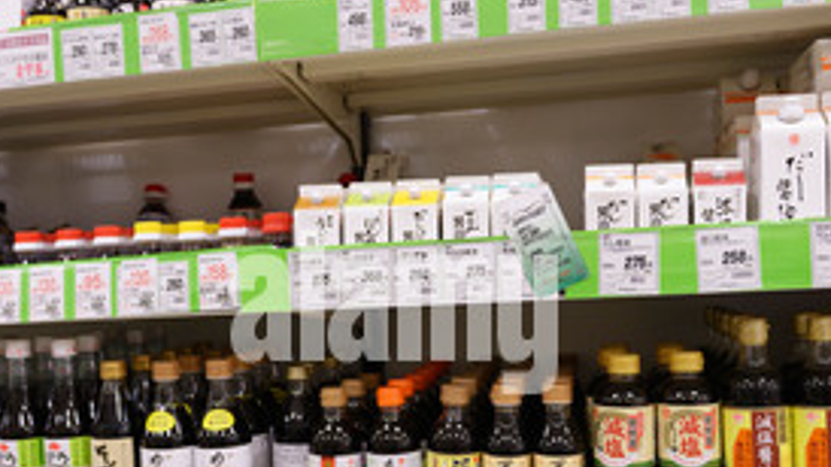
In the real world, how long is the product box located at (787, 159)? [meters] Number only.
0.165
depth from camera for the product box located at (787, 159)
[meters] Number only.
1.191
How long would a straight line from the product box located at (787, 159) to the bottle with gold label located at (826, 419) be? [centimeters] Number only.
35.0
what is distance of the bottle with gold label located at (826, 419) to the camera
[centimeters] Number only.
119.1
